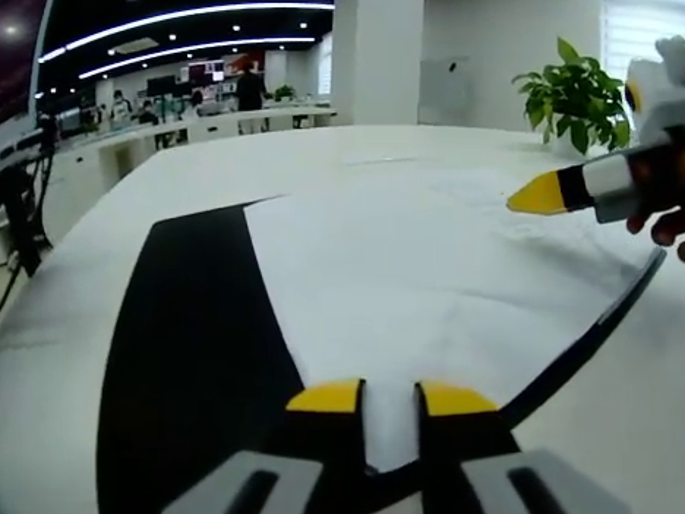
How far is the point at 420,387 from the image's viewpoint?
11.2 cm

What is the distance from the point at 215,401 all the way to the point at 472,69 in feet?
11.97

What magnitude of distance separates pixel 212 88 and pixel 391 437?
208.23 inches

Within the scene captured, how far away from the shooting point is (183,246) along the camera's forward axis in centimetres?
24.8

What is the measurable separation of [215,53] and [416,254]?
7394mm

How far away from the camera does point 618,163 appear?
119 mm

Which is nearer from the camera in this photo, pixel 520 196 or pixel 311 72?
pixel 520 196

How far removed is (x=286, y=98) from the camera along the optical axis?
503.5 centimetres

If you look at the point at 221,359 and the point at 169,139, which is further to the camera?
the point at 169,139

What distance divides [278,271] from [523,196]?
0.18 meters

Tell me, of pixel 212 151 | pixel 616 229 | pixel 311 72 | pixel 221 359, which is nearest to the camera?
pixel 221 359

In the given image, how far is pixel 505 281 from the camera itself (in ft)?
0.57

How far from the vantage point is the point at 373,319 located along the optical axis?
16.0 cm

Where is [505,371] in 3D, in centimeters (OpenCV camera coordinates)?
(7.2, 5.3, 11.8)

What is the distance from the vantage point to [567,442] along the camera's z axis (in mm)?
84

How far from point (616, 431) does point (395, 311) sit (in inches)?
5.26

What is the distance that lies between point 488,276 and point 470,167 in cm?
36.4

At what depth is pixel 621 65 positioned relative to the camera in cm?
123.7

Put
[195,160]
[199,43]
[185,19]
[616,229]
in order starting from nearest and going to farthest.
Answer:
[616,229] < [195,160] < [185,19] < [199,43]

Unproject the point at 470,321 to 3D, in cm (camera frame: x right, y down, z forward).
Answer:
(6.6, 3.5, 14.9)

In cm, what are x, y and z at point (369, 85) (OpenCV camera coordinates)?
(20.6, -158.0, 253.1)

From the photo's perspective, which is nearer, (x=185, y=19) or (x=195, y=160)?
(x=195, y=160)

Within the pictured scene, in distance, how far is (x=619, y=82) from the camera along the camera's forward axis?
0.51 metres
